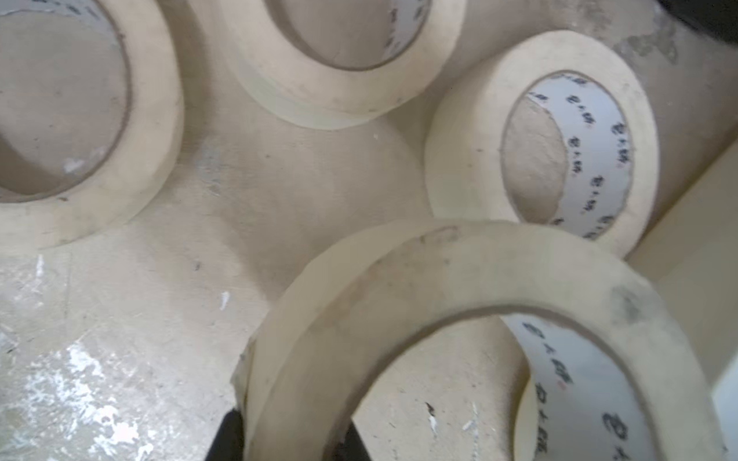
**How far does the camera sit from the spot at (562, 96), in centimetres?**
23.6 centimetres

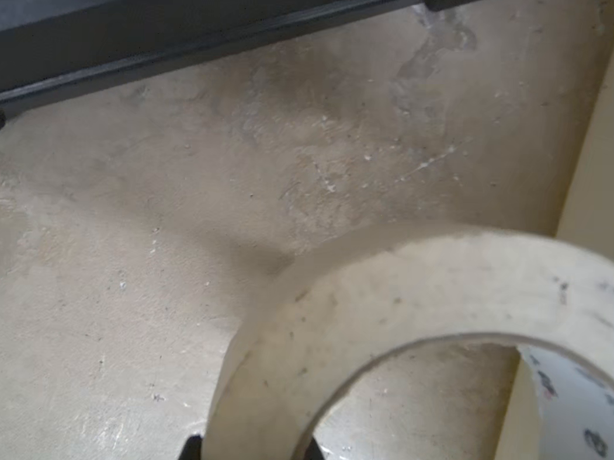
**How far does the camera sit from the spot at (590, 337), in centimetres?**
8.2 centimetres

